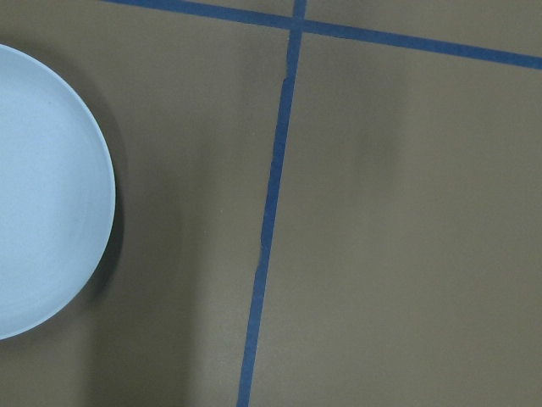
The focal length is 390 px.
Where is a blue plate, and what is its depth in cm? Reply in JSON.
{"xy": [57, 178], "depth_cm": 31.5}
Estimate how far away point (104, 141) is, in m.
0.291
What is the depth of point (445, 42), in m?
0.326
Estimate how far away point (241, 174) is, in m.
0.324
